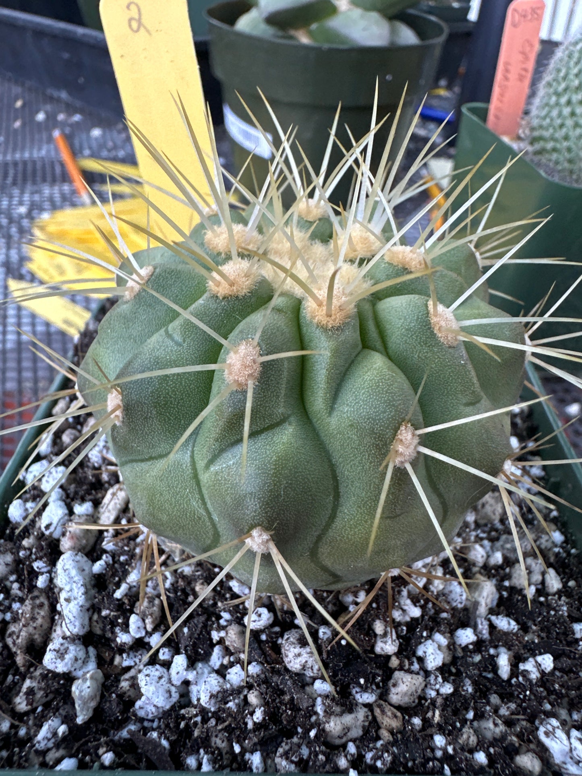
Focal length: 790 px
<question>At what distance from the camera does the white perlite pebble at pixel x=75, y=590 appear? No need to be exact.</question>
<answer>144 millimeters</answer>
<question>Depth ordering question: the yellow plant label at pixel x=51, y=307 in front of the white woolly areole at pixel x=338, y=297 relative to the camera?</question>
<answer>no</answer>
<question>Determine the distance from the white woolly areole at pixel x=338, y=297 to the white perlite pebble at pixel x=75, y=590. No need to be exact.</question>
<answer>73 millimeters</answer>
